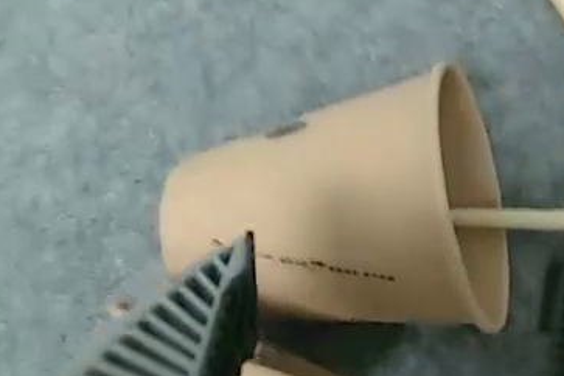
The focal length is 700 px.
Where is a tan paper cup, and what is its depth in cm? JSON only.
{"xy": [347, 193], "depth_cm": 17.0}
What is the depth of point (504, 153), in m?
0.23
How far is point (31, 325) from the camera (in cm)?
25.0
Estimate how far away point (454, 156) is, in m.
0.21
